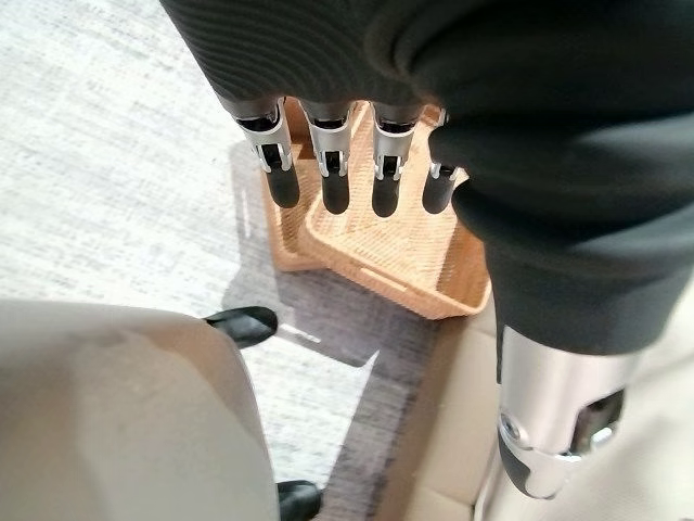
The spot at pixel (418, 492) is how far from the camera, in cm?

41.7 cm

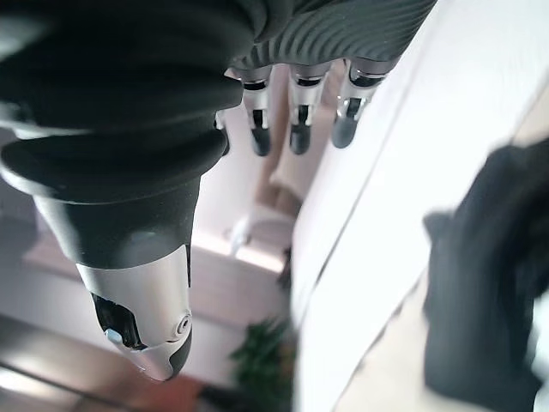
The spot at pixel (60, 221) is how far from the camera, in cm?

7.1 cm

